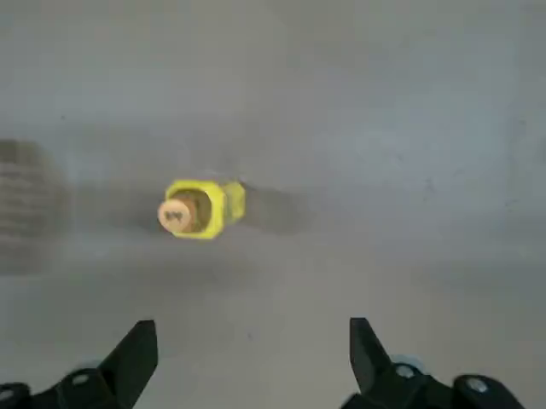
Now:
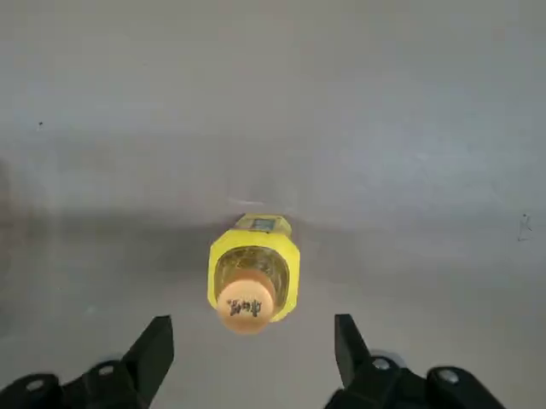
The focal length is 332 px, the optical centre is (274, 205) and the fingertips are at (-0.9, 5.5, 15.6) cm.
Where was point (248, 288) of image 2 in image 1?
[176, 205]
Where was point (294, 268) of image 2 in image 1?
[217, 202]
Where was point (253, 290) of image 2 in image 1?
[179, 206]
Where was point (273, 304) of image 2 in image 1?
[192, 216]
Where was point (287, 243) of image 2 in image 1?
[214, 186]
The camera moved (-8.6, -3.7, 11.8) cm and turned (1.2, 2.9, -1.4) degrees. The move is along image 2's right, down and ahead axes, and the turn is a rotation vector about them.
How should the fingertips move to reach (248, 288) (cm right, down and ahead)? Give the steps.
In image 1: (176, 205)
Lens distortion: small
Corrected for the turn = (176, 205) rotated by (-1.2, -2.9, 1.4) degrees = (157, 209)
Shift in x = 157 − 248 = -91 px
Pixels from centre = 157 − 274 = -117 px
Depth = (focal length × move right − pixels from centre × move ahead) ÷ shift = (332 × (-8.6) − (-117) × 11.8) ÷ (-91) = (-2855.2 − (-1380.6)) ÷ (-91) = -1474.6 ÷ (-91) = 16.2 cm
Right of the camera = (x − centre x) × depth ÷ focal length = (248 − 274) × 16.2 ÷ 332 = -1.3 cm
Down from the camera = (y − centre y) × depth ÷ focal length = (288 − 205) × 16.2 ÷ 332 = 4.0 cm
Offset = (right, down, depth) − fingertips = (-1.3, 4.0, 16.2) − (-0.9, 5.5, 15.6) = (-0.4, -1.5, 0.6) cm
Would closing now pinch that exact spot? maybe
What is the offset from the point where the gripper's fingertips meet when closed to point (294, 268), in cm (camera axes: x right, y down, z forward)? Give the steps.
In image 1: (217, 202)
Lens distortion: small
Corrected for the turn = (217, 202) rotated by (-1.2, -2.9, 1.4) degrees = (200, 207)
Shift in x = 200 − 294 = -94 px
Pixels from centre = 200 − 274 = -74 px
Depth = (focal length × move right − pixels from centre × move ahead) ÷ shift = (332 × (-8.6) − (-74) × 11.8) ÷ (-94) = (-2855.2 − (-873.2)) ÷ (-94) = -1982 ÷ (-94) = 21.1 cm
Right of the camera = (x − centre x) × depth ÷ focal length = (294 − 274) × 21.1 ÷ 332 = 1.3 cm
Down from the camera = (y − centre y) × depth ÷ focal length = (268 − 205) × 21.1 ÷ 332 = 4.0 cm
Offset = (right, down, depth) − fingertips = (1.3, 4.0, 21.1) − (-0.9, 5.5, 15.6) = (2.2, -1.5, 5.5) cm
Would closing now pinch that exact spot? no
